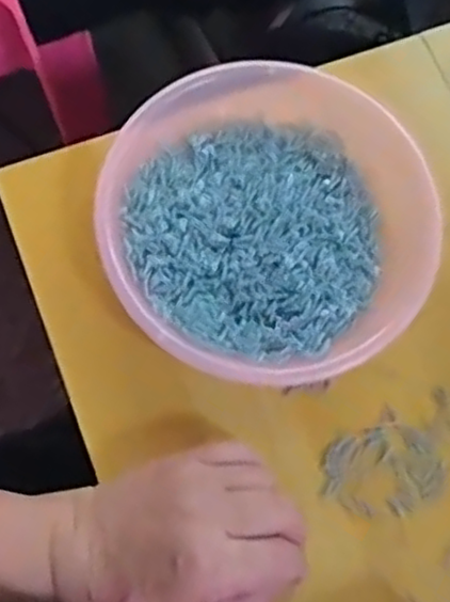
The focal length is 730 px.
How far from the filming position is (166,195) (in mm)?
420

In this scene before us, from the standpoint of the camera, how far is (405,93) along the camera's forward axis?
498mm

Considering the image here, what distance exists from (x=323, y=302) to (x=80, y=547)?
0.591ft

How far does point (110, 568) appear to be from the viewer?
33.7 cm

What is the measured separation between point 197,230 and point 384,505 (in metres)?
0.185

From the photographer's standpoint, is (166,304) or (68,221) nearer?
(166,304)

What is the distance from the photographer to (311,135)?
17.86 inches

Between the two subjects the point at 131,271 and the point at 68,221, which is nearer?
the point at 131,271

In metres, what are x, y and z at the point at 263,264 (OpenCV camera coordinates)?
(0.022, -0.021, 0.416)

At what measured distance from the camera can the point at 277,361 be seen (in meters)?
0.391

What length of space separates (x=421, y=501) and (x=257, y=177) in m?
0.207

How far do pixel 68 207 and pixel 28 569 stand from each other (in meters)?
0.210

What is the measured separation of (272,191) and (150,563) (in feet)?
0.714

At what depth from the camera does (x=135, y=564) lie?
0.332 metres

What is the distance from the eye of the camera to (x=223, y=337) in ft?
1.302

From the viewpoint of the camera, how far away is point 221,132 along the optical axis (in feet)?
1.459

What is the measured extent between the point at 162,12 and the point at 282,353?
591 millimetres

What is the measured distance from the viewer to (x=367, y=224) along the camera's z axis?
0.436 meters

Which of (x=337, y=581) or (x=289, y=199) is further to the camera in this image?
(x=289, y=199)

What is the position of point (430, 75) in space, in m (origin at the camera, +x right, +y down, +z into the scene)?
(0.140, -0.154, 0.494)

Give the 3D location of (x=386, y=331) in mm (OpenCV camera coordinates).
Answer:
(88, 16, 395)
